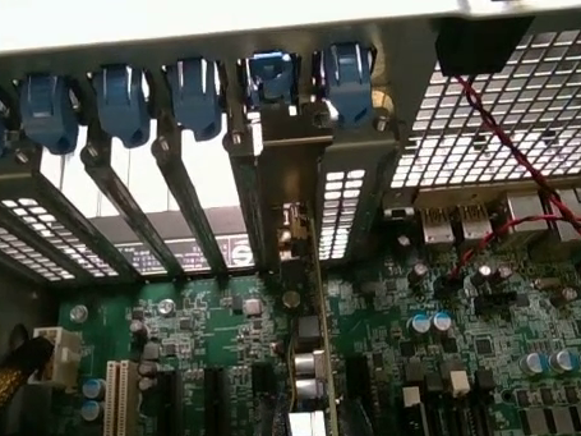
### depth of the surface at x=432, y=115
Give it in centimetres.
16.8

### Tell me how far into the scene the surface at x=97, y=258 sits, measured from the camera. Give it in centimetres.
20.4

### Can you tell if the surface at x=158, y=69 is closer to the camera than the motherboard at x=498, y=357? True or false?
true

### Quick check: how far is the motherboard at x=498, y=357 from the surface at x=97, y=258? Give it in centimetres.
17.7

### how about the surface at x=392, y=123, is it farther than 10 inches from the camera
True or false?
false

